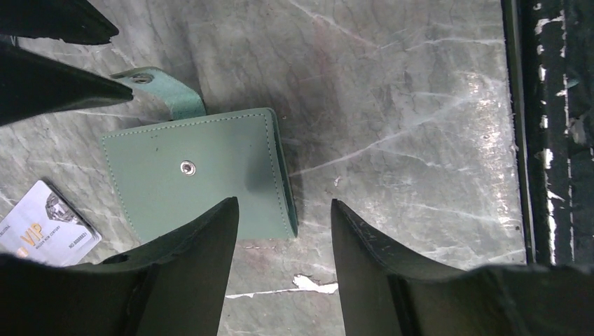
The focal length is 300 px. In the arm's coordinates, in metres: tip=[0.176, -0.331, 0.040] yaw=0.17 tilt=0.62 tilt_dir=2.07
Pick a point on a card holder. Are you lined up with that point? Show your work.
Card holder: pixel (196, 178)
Where the gripper would land, going straight down: (296, 186)
Gap right in the picture ≈ -0.054 m
Gap up in the picture ≈ 0.006 m
Picture right, in the arm's axes = (cos(yaw), sin(yaw)) = (cos(0.17), sin(0.17)) = (0.986, 0.169)
Picture up, in the arm's axes = (-sin(yaw), cos(yaw)) = (-0.169, 0.986)
Move = gap right × picture right + gap up × picture up = -0.054 × (0.986, 0.169) + 0.006 × (-0.169, 0.986) = (-0.054, -0.003) m
Goal = tip + move = (0.176, -0.331) + (-0.054, -0.003) = (0.122, -0.334) m
Length of the move = √((-0.054)² + (-0.003)²) = 0.054 m
Lined up (within 0.02 m)? 0.054 ≥ 0.02, so no
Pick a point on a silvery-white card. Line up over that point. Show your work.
Silvery-white card: pixel (45, 233)
Where the gripper would land, going straight down: (296, 186)
Gap right in the picture ≈ -0.195 m
Gap up in the picture ≈ -0.055 m
Picture right, in the arm's axes = (cos(yaw), sin(yaw)) = (cos(0.17), sin(0.17)) = (0.986, 0.169)
Picture up, in the arm's axes = (-sin(yaw), cos(yaw)) = (-0.169, 0.986)
Move = gap right × picture right + gap up × picture up = -0.195 × (0.986, 0.169) + (-0.055) × (-0.169, 0.986) = (-0.183, -0.087) m
Goal = tip + move = (0.176, -0.331) + (-0.183, -0.087) = (-0.007, -0.418) m
Length of the move = √((-0.183)² + (-0.087)²) = 0.203 m
Lined up already (within 0.02 m)? 0.203 ≥ 0.02, so no
